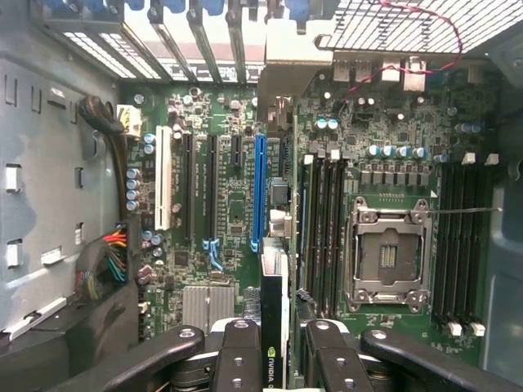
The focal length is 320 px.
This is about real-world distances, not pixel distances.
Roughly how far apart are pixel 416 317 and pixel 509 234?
0.345ft

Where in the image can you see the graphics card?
[272, 359]

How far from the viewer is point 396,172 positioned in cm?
27.9

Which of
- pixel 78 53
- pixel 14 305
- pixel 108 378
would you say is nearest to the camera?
pixel 108 378

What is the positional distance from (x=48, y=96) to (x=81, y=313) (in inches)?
5.10

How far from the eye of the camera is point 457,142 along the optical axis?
0.28 metres

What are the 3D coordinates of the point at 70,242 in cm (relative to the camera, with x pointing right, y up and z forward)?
(-12.6, -2.8, 21.1)

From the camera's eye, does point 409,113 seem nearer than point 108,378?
No

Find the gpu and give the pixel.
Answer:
[274,282]

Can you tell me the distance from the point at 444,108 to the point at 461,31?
8.8cm

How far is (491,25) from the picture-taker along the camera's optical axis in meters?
0.20

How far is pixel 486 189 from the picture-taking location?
28.0cm

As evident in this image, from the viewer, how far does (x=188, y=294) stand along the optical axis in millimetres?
279

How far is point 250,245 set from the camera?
27.9 cm

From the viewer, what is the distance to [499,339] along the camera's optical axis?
27.2 centimetres

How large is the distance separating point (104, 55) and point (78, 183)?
8.8 centimetres

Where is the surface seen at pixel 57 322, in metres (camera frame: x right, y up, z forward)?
(-0.114, -0.069, 0.179)

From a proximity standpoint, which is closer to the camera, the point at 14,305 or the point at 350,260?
the point at 14,305

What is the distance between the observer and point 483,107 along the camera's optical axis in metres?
0.28
